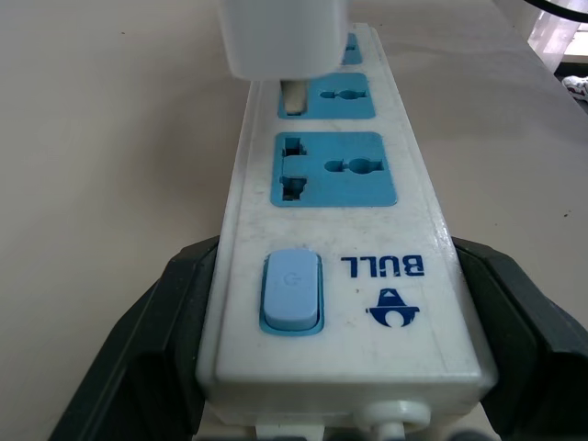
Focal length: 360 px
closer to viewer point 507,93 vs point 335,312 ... Point 335,312
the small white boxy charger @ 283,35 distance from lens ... 0.06 meters
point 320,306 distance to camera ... 0.07 meters
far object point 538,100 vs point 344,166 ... Point 538,100
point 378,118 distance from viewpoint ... 0.12 meters
